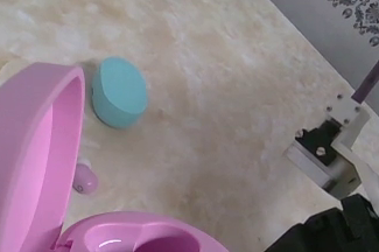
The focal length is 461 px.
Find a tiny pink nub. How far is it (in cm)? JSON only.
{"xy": [84, 175], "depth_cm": 30.6}
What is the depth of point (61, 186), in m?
0.104
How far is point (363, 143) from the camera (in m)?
0.569
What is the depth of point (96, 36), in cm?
41.8
